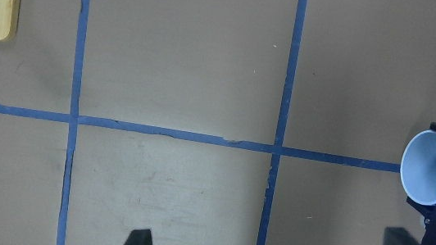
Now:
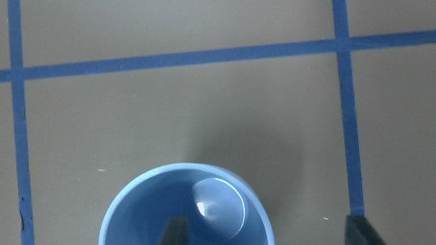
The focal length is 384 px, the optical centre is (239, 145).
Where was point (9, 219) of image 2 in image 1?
[73, 1]
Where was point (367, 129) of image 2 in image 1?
out of view
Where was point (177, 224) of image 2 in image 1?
on the gripper
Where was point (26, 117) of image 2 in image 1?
out of view
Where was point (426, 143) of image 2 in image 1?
[348, 13]
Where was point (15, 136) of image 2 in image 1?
out of view
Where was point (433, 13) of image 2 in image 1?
out of view
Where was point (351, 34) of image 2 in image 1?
out of view
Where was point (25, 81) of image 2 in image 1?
out of view
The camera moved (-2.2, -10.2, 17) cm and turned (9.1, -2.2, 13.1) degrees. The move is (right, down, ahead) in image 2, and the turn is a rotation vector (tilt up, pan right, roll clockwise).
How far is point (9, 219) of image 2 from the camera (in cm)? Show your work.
In image 1: (73, 1)
Lens distortion: small
Without the rotation = (73, 1) rotated by (-9.1, 2.2, -13.1) degrees = (76, 105)
Disparity in y = 105 - 219 = -114 px
Pixels from centre = 105 - 145 = -40 px
Depth = (focal length * move down - pixels from centre * move ahead) / disparity = (384 * (-10.2) - (-40) * 17) / (-114) = (-3916.8 - (-680)) / (-114) = -3236.8 / (-114) = 28.4 cm
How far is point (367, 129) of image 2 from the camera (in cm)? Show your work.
In image 1: out of view, so can't triangulate
Depth ≈ 26.9 cm
